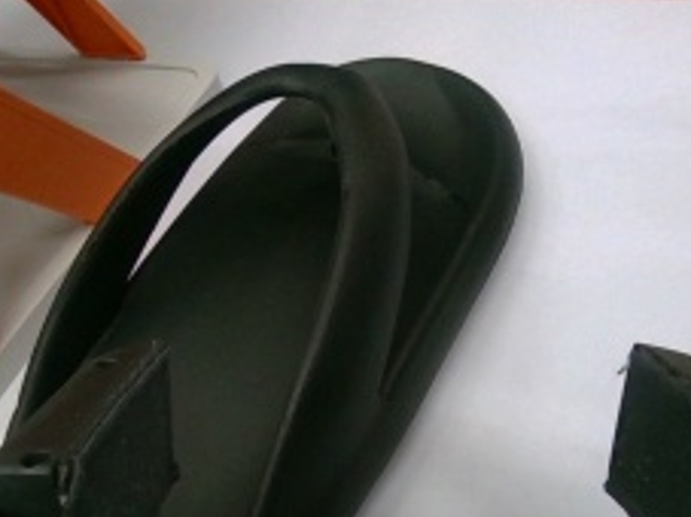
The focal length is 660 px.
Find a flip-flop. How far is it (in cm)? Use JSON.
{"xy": [299, 293], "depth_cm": 21.1}
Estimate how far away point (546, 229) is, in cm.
23.8
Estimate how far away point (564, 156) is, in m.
0.259
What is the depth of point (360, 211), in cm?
17.4
